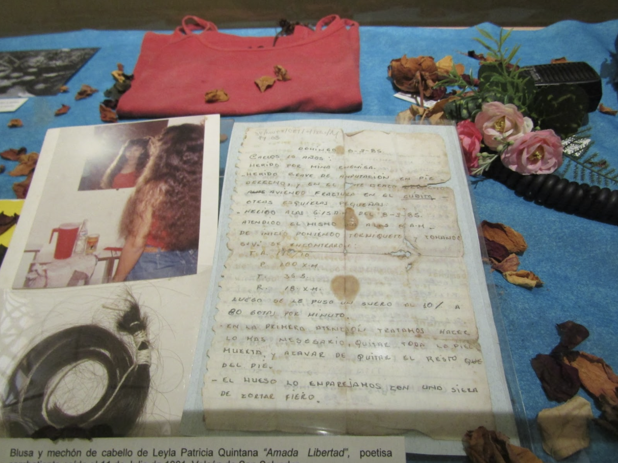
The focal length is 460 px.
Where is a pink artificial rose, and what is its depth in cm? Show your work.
Pixel: (535, 153)
Edge pixels: (502, 161), (561, 147)
Size in the image = √((561 − 502)² + (161 − 147)²) = 61 px
Physical size ≈ 4.1 cm
Distance = focal length × physical size / size in the image = 460 × 4.1 / 61 = 30.9 cm
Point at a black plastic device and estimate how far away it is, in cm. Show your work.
Pixel: (569, 77)
Edge pixels: (522, 67), (602, 90)
Size in the image = √((602 − 522)² + (90 − 67)²) = 83 px
Physical size ≈ 6.5 cm
Distance = focal length × physical size / size in the image = 460 × 6.5 / 83 = 36.0 cm
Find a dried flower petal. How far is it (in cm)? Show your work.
Pixel: (565, 427)
Edge pixels: (550, 454), (583, 397)
Size in the image = √((583 − 550)² + (454 − 397)²) = 66 px
Physical size ≈ 3.4 cm
Distance = focal length × physical size / size in the image = 460 × 3.4 / 66 = 23.7 cm
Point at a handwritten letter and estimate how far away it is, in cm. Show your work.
Pixel: (343, 290)
Edge pixels: (329, 130), (358, 431)
Size in the image = √((358 − 329)² + (431 − 130)²) = 302 px
Physical size ≈ 17.5 cm
Distance = focal length × physical size / size in the image = 460 × 17.5 / 302 = 26.7 cm
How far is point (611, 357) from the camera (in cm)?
26.0
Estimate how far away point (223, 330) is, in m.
0.259
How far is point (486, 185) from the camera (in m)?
0.337
